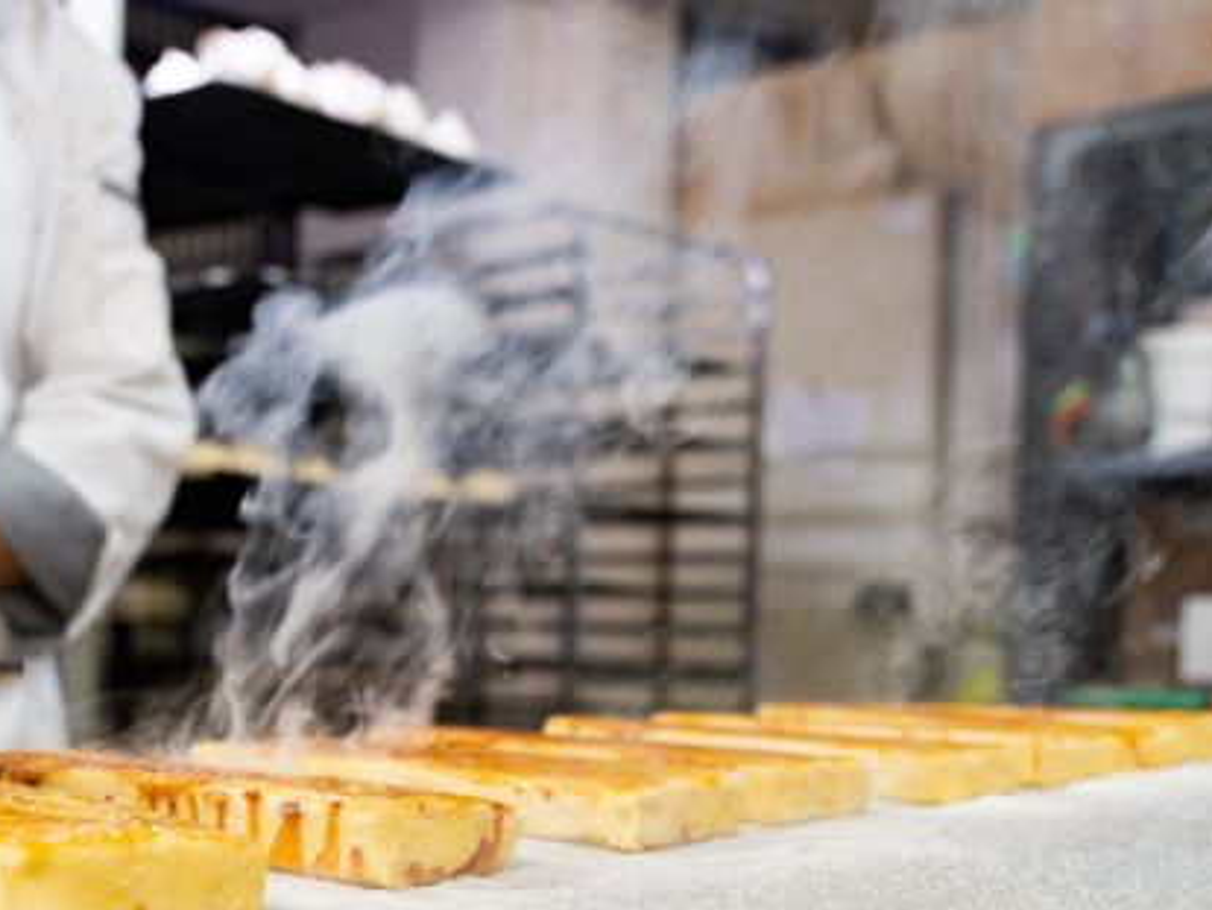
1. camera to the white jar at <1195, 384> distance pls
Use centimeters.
294.7 cm from the camera.
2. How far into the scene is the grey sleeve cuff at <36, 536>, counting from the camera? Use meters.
It's about 1.874 m away.
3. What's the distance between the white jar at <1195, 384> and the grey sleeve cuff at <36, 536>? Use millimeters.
1629 mm
